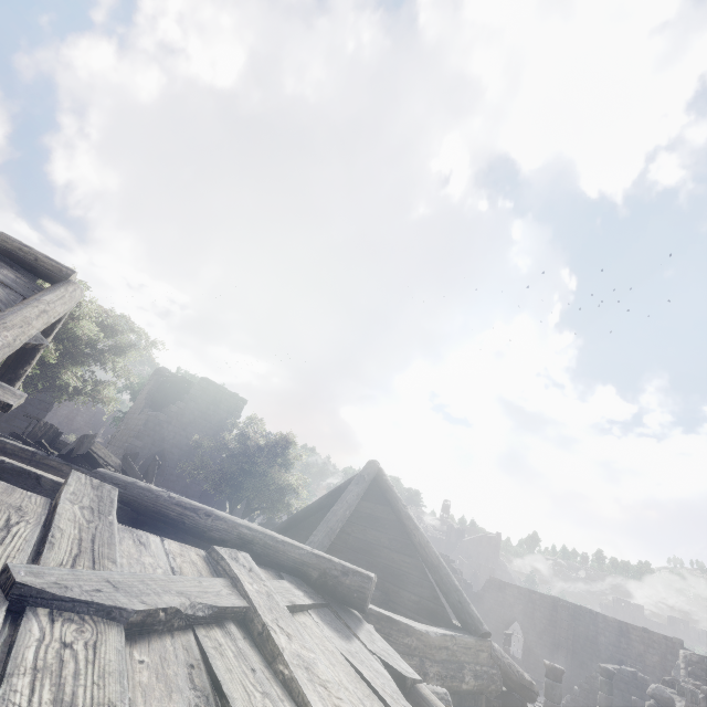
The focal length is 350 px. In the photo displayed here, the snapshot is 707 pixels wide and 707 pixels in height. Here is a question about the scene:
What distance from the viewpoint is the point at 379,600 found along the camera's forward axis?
27.8ft

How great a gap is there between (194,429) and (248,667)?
85.8 feet

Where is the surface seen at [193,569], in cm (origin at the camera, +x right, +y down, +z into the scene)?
(-147, 199, 326)

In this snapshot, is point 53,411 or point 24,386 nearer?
point 24,386

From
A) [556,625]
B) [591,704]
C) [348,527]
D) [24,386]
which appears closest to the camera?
[348,527]

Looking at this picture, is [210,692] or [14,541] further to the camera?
[14,541]

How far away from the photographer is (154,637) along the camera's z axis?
2.11 metres

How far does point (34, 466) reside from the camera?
25.3 feet

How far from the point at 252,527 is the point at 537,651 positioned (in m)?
40.3

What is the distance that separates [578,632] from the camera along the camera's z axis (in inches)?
1208

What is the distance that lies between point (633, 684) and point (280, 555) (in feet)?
96.6

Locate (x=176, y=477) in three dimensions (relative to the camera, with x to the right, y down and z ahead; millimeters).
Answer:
(-12288, 8613, 24500)

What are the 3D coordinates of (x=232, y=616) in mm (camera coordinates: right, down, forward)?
(-930, 2025, 2717)

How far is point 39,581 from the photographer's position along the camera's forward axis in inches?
74.4

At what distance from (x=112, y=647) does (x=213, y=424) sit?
26.9m

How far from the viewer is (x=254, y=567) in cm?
375

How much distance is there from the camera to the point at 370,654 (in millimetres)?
3492

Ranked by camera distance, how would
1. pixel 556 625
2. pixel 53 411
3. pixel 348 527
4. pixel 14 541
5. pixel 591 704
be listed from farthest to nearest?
pixel 53 411
pixel 556 625
pixel 591 704
pixel 348 527
pixel 14 541

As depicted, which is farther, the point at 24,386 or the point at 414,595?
the point at 24,386

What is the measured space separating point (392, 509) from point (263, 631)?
26.1 ft

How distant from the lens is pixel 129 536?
323 centimetres

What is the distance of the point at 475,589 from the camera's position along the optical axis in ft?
209

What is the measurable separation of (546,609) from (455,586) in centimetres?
3494
